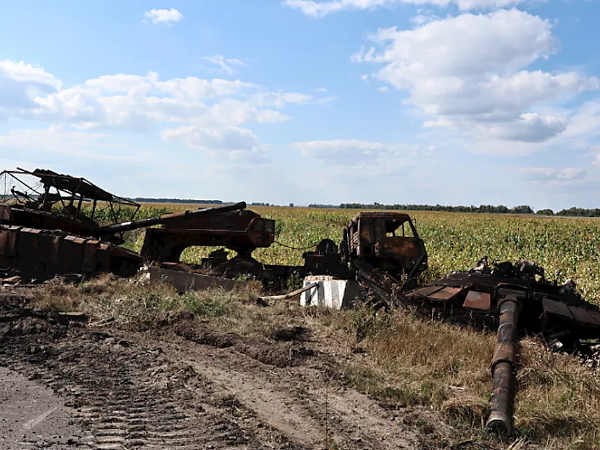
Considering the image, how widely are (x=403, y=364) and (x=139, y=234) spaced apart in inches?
961

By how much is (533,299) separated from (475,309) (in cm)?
81

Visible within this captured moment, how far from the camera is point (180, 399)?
5.45 m

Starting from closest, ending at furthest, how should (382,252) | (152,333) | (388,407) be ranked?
(388,407) → (152,333) → (382,252)

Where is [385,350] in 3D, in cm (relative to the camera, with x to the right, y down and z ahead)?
(104, 153, 719)

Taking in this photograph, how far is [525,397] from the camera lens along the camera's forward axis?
5.67 meters

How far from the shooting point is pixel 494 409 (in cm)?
501

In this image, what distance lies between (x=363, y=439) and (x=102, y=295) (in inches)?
287

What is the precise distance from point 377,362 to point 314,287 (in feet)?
14.2

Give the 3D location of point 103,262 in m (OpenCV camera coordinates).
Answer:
(-4.36, 0.84, 12.78)

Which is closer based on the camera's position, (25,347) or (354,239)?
(25,347)

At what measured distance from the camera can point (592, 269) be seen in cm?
1465

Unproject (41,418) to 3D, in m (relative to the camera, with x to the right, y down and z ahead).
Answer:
(-2.18, 1.63, 4.84)

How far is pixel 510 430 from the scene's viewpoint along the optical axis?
4.84 meters

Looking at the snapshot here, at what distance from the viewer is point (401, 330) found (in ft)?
26.0

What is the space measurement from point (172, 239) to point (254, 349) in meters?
7.71

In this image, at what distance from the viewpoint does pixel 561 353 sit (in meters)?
7.75

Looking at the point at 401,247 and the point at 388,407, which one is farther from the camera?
the point at 401,247

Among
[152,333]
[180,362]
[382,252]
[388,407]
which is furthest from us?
[382,252]

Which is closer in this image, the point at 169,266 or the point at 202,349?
the point at 202,349

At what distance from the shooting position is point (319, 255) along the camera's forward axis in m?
13.7

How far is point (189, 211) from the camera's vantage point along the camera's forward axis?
45.8ft

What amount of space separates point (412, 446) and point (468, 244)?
1870 centimetres
